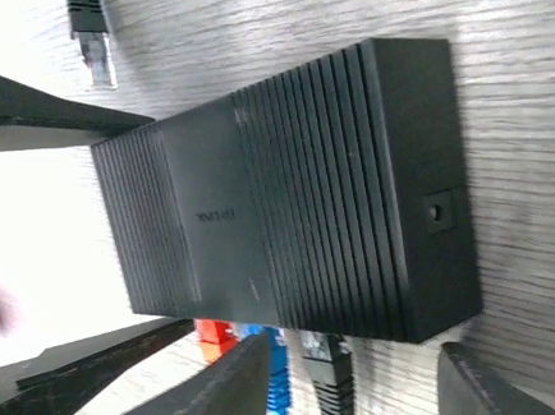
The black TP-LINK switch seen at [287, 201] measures 2.5 in across.
